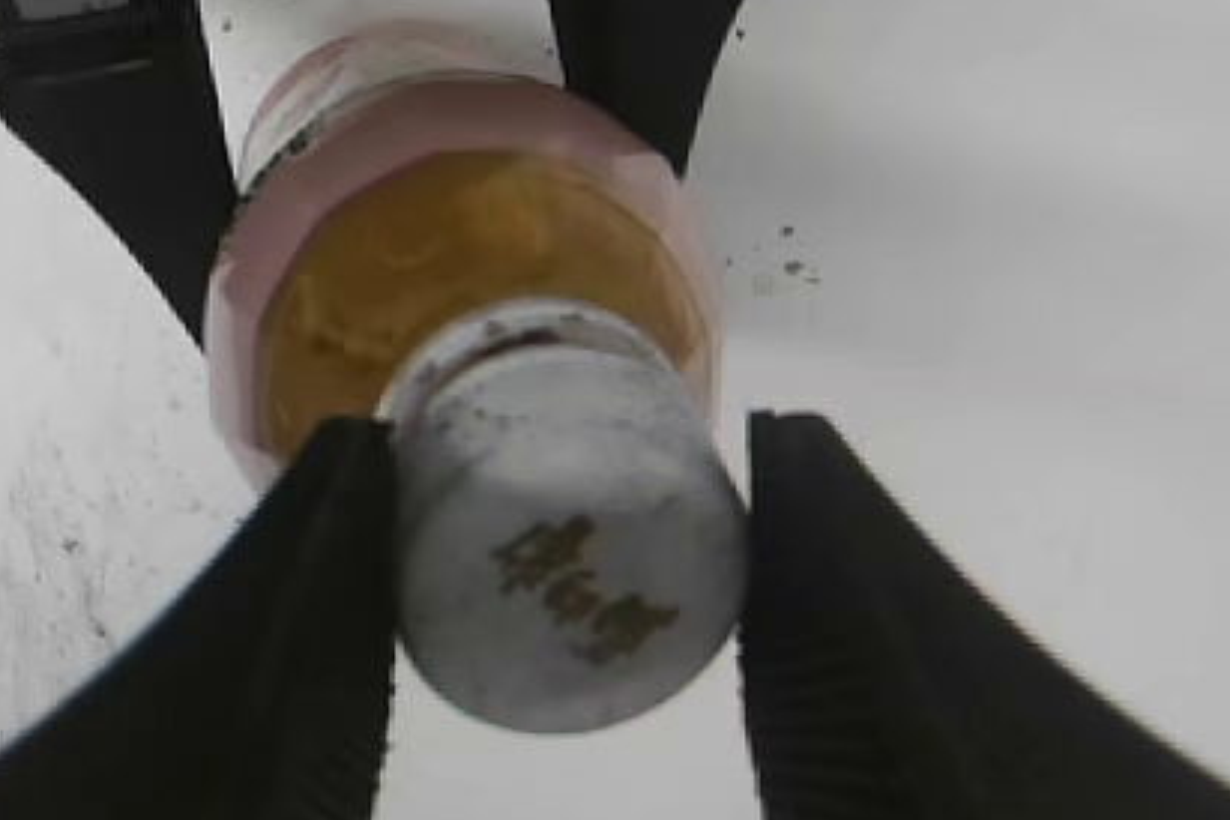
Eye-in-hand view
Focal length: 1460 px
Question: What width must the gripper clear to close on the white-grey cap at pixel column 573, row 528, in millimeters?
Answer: About 26 mm

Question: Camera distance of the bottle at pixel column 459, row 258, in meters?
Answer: About 0.146 m

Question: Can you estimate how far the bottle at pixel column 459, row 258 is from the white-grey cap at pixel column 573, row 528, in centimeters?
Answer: About 4.7 cm

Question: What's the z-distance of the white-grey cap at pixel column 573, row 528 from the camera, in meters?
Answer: About 0.104 m

